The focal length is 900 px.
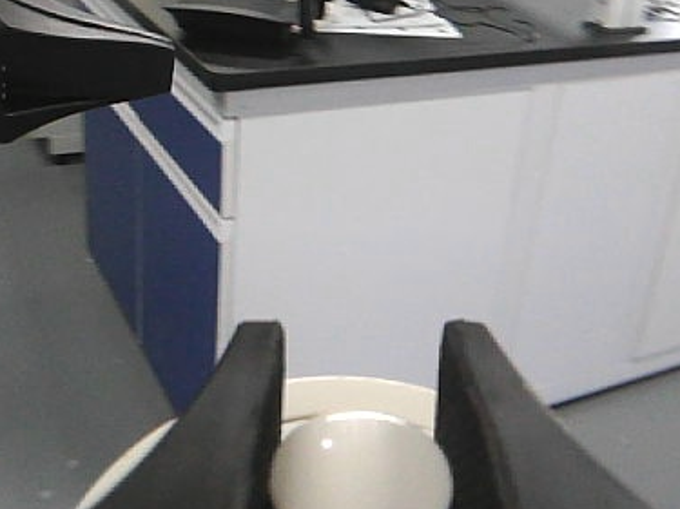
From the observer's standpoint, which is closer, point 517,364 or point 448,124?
point 448,124

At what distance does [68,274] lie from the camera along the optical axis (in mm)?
2093

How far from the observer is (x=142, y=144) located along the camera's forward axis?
150.7cm

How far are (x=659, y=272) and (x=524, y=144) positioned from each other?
518 millimetres

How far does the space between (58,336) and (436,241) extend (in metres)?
0.884

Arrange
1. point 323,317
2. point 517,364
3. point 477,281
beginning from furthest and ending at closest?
point 517,364
point 477,281
point 323,317

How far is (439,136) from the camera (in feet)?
4.301

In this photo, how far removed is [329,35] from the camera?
126.7 centimetres

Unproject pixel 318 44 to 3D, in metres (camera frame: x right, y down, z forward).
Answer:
(-0.030, -0.293, 1.228)

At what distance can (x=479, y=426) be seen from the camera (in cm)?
9.4

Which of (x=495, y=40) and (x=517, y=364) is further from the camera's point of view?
(x=517, y=364)

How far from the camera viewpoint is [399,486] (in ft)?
0.341

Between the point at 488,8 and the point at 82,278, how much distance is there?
1125 millimetres

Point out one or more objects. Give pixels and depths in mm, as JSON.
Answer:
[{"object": "knob", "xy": [358, 489], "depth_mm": 103}, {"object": "black-topped counter", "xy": [506, 17], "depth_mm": 1462}]

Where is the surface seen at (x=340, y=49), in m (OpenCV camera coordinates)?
(0.000, -0.282, 1.215)

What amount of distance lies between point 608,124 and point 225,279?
0.690 metres

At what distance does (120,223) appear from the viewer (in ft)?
5.856

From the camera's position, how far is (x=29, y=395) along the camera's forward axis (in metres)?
1.715
